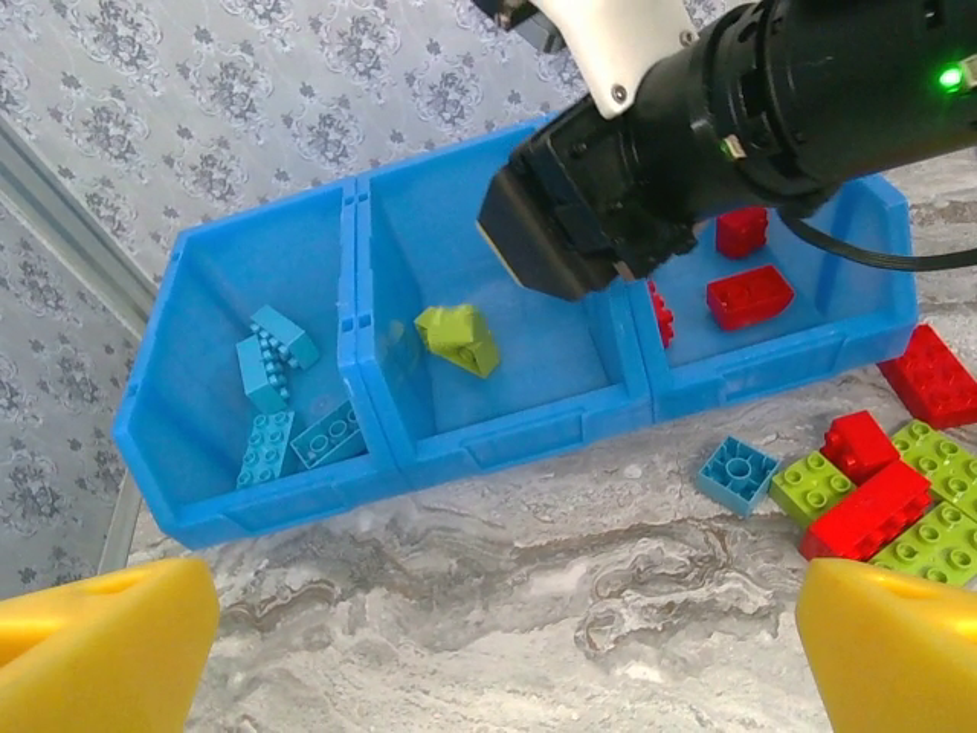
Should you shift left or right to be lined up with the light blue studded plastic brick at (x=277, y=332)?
left
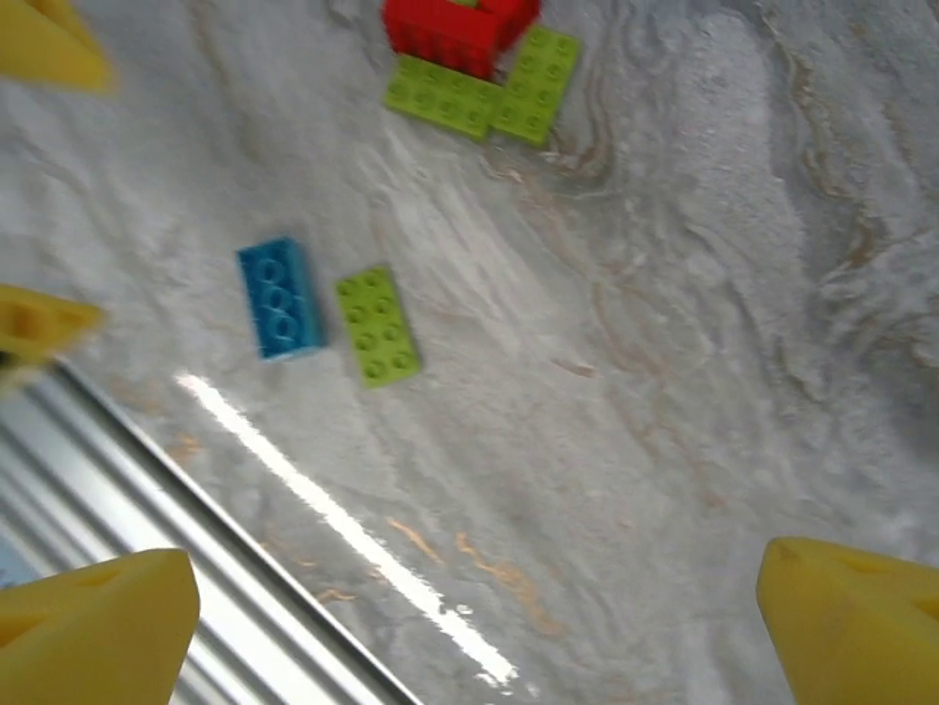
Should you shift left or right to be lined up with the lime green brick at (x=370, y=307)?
left
